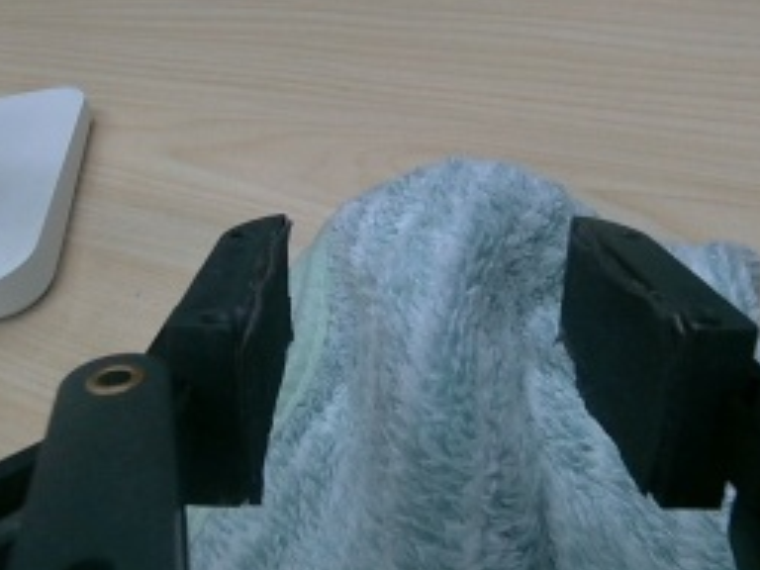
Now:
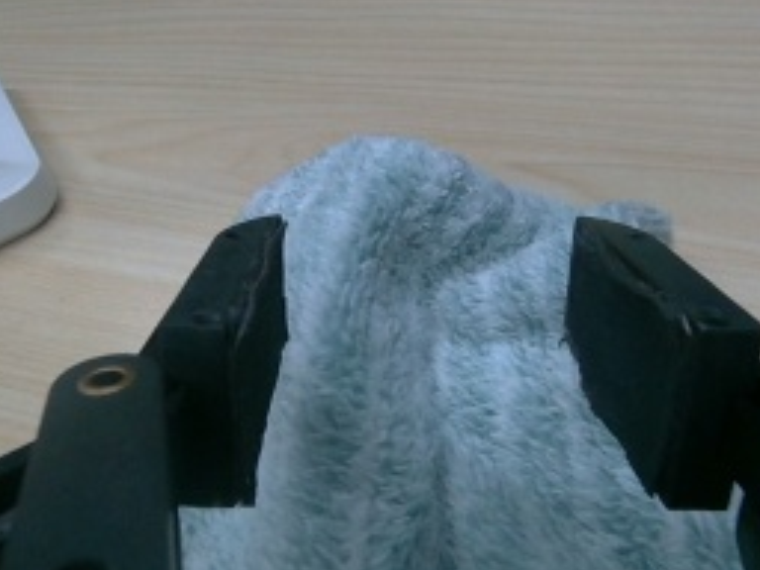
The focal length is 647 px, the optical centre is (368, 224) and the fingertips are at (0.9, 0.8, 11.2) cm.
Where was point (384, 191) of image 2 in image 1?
[489, 217]
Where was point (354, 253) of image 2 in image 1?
[462, 279]
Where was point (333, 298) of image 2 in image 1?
[443, 323]
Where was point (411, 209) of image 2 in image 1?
[513, 236]
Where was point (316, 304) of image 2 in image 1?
[426, 328]
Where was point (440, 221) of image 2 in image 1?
[539, 249]
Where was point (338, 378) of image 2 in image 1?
[450, 405]
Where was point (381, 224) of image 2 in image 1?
[486, 250]
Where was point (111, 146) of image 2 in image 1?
[183, 144]
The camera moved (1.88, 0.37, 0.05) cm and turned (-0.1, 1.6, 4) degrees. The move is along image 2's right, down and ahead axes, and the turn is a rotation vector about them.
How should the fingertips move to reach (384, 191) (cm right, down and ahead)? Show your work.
In image 1: (489, 217)
Lens distortion: small
With the camera's turn undone = (489, 217) rotated by (0.1, -1.6, -4) degrees = (470, 208)
Disparity in x = 470 - 384 = 86 px
Pixels from centre = 470 - 368 = 102 px
Depth = (focal length * move right - pixels from centre * move ahead) / disparity = (647 * 1.88 - 102 * 0.05) / 86 = (1216.36 - 5.1) / 86 = 1211.26 / 86 = 14.1 cm
Right of the camera = (x - centre x) * depth / focal length = (384 - 368) * 14.1 / 647 = 0.3 cm
Down from the camera = (y - centre y) * depth / focal length = (191 - 224) * 14.1 / 647 = -0.7 cm
Offset = (right, down, depth) - fingertips = (0.3, -0.7, 14.1) - (0.9, 0.8, 11.2) = (-0.6, -1.5, 2.9) cm
Between the fingers? no
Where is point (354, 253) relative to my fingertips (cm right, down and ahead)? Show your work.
In image 1: (462, 279)
Lens distortion: small
With the camera's turn undone = (462, 279) rotated by (0.1, -1.6, -4) degrees = (447, 272)
Disparity in x = 447 - 354 = 93 px
Pixels from centre = 447 - 368 = 79 px
Depth = (focal length * move right - pixels from centre * move ahead) / disparity = (647 * 1.88 - 79 * 0.05) / 93 = (1216.36 - 3.95) / 93 = 1212.41 / 93 = 13.0 cm
Right of the camera = (x - centre x) * depth / focal length = (354 - 368) * 13.0 / 647 = -0.3 cm
Down from the camera = (y - centre y) * depth / focal length = (253 - 224) * 13.0 / 647 = 0.6 cm
Offset = (right, down, depth) - fingertips = (-0.3, 0.6, 13.0) - (0.9, 0.8, 11.2) = (-1.2, -0.2, 1.8) cm
Between the fingers? no
